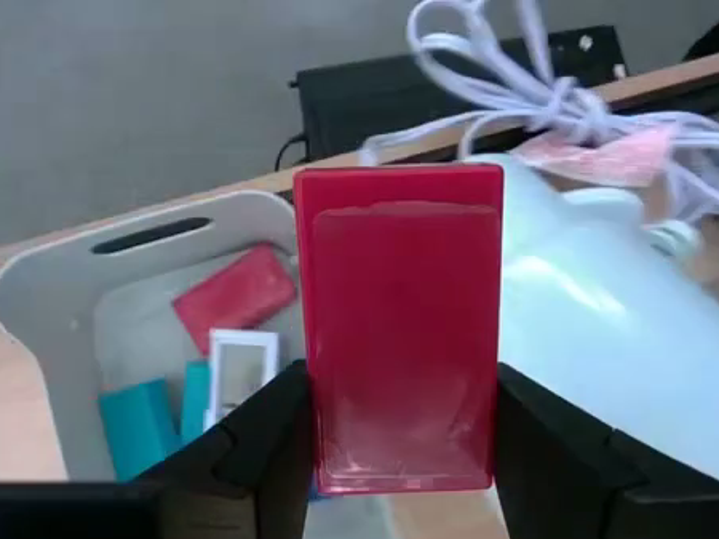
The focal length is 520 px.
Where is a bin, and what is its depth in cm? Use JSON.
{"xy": [72, 320], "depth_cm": 26.8}
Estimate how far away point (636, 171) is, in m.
0.272
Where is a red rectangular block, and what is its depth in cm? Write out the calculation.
Position in the image: (401, 274)
Edge pixels: (397, 167), (409, 492)
Span in the image = √((409 - 397)² + (492 - 167)²) = 325 px
True span ≈ 5.8 cm
Depth = focal length × true span / span in the image = 520 × 5.8 / 325 = 9.3 cm
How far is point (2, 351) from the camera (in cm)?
29.2
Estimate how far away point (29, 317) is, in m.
0.236
